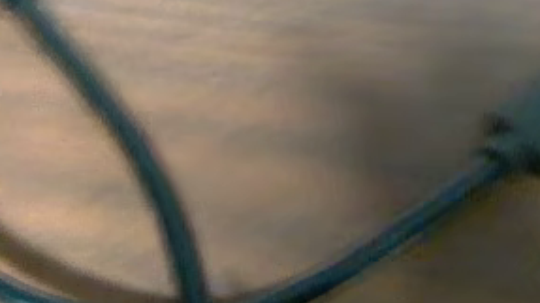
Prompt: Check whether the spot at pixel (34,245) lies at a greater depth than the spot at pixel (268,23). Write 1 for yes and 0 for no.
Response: 0

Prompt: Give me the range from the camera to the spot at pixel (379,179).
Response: Roughly 11.1 centimeters

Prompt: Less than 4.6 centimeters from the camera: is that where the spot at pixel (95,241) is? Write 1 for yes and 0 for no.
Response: 0

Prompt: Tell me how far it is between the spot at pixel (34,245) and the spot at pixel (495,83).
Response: Roughly 9.2 centimeters

